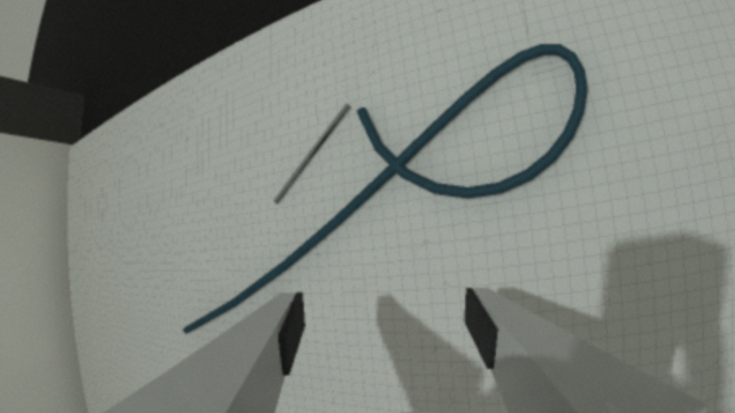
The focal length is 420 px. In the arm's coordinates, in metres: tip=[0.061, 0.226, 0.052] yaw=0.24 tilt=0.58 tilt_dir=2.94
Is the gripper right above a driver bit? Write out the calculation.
Driver bit: pixel (313, 152)
Going straight down, the gripper lands at: (446, 285)
Error right in the picture: about -0.085 m
Error up in the picture: about 0.079 m
Picture right, in the arm's axes = (cos(yaw), sin(yaw)) = (cos(0.24), sin(0.24)) = (0.971, 0.238)
Picture up, in the arm's axes = (-sin(yaw), cos(yaw)) = (-0.238, 0.971)
Move = error right * picture right + error up * picture up = -0.085 * (0.971, 0.238) + 0.079 * (-0.238, 0.971) = (-0.101, 0.056) m
Target = tip + move = (0.061, 0.226) + (-0.101, 0.056) = (-0.040, 0.282) m
Distance to move = sqrt((-0.101)^2 + 0.056^2) = 0.115 m
Lined up (within 0.02 m)? 0.115 >= 0.02, so no
